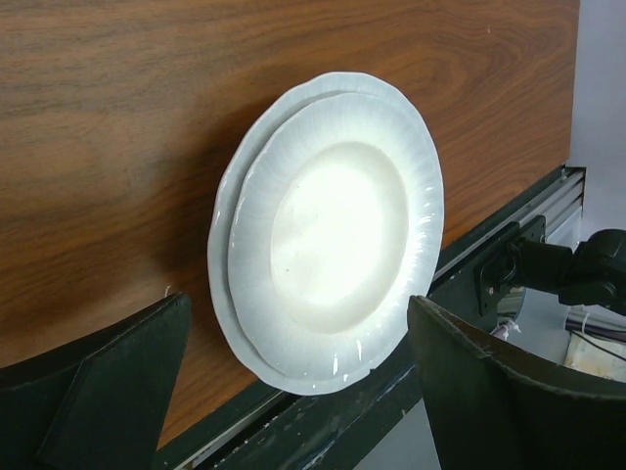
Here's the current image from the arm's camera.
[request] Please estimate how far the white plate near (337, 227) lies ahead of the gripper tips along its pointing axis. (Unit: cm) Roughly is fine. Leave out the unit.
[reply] 10
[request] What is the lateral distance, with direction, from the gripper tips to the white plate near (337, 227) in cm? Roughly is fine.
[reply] right: 2
